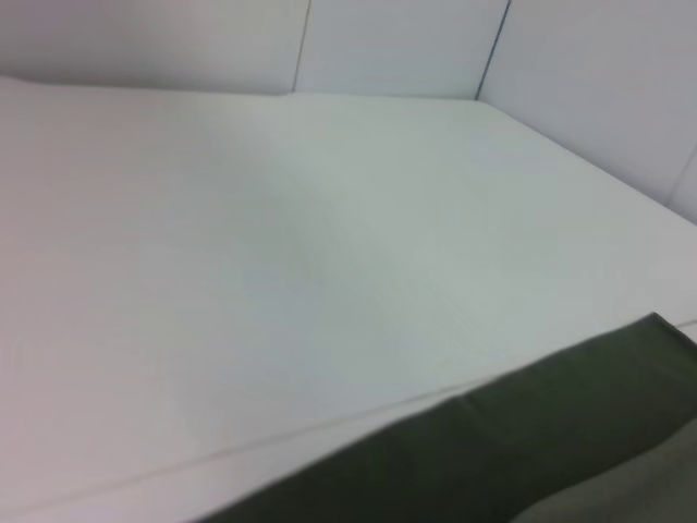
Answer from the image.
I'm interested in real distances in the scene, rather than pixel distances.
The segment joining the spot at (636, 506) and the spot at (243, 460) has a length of 9.6in.
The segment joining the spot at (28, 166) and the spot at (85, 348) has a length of 10.0in.
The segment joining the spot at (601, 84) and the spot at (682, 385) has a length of 22.5in.
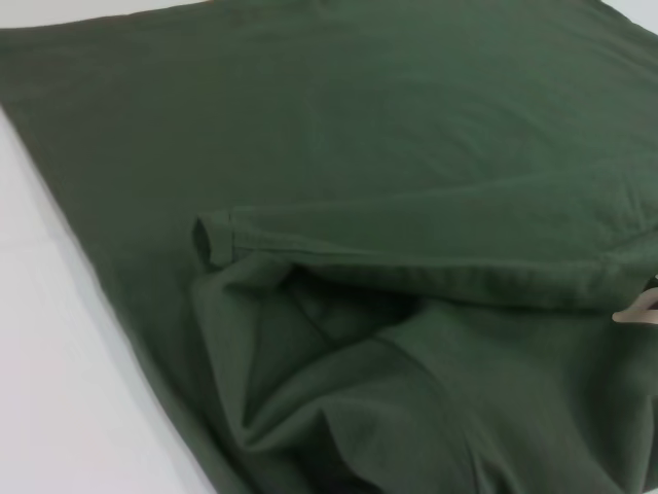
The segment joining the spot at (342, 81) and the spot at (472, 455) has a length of 10.1in.
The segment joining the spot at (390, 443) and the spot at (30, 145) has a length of 8.9in.
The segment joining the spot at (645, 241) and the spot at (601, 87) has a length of 6.4in.
